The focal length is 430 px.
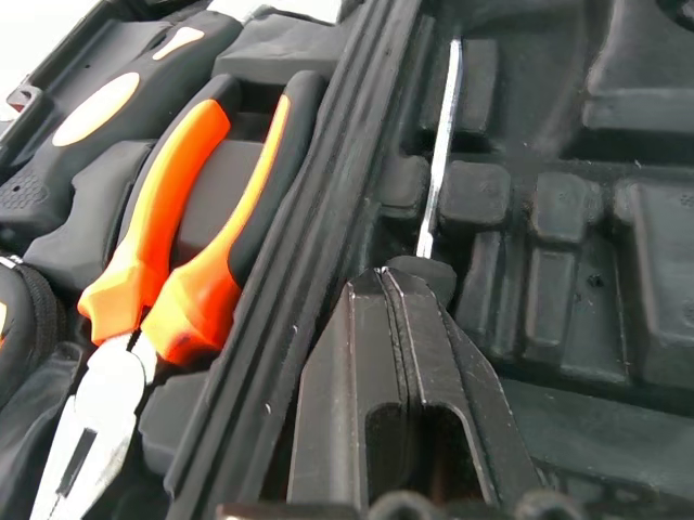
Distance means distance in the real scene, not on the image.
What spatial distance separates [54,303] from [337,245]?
0.266 ft

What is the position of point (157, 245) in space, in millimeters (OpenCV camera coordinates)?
(-51, -4, 115)

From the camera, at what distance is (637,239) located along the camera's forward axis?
0.313 ft

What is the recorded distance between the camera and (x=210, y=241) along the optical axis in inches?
4.60

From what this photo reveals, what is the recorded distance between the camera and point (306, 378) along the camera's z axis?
65mm

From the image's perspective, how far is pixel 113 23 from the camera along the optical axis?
0.186 metres

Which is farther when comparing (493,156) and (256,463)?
(493,156)

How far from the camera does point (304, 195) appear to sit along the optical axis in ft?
0.366

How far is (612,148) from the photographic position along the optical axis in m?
0.119

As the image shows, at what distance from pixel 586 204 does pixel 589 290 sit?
2.0 cm

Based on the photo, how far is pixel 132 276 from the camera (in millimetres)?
107

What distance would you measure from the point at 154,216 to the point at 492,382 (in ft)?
0.320

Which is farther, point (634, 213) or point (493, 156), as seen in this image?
point (493, 156)

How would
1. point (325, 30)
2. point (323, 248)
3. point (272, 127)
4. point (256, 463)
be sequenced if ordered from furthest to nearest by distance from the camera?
point (325, 30)
point (272, 127)
point (323, 248)
point (256, 463)

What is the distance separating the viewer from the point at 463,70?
0.139 m

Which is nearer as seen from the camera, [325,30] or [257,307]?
[257,307]

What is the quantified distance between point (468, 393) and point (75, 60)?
0.651 ft

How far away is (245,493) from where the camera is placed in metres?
0.079

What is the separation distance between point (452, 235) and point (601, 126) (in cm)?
5.4

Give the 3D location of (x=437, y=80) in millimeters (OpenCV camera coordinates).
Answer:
(30, -59, 139)

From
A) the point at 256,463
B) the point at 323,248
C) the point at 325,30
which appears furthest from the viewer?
the point at 325,30

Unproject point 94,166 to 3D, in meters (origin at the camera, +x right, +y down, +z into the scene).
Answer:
(-0.080, -0.030, 0.136)

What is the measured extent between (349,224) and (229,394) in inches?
1.85
